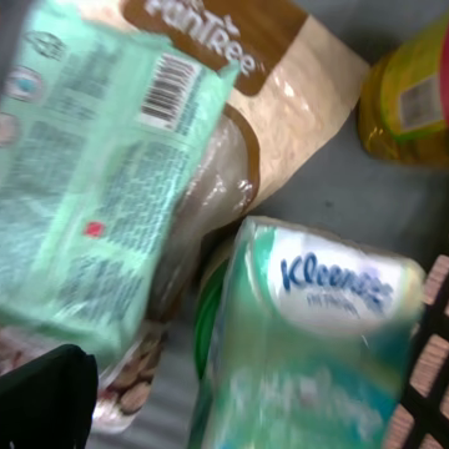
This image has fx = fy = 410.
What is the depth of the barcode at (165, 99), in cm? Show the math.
Real size ≈ 2.9 cm
Opposite edges: (155, 126), (181, 59)
Size in the image = sqrt((181 - 155)^2 + (126 - 59)^2) = 72 px
Distance = focal length * real size / size in the image = 410 * 2.9 / 72 = 16.5 cm
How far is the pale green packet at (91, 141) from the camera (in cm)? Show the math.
Real size ≈ 12.2 cm
Opposite edges: (17, 334), (134, 34)
Size in the image = sqrt((134 - 17)^2 + (334 - 34)^2) = 322 px
Distance = focal length * real size / size in the image = 410 * 12.2 / 322 = 15.5 cm
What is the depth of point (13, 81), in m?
0.146
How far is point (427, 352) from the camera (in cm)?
18.6
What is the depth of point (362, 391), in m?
0.105
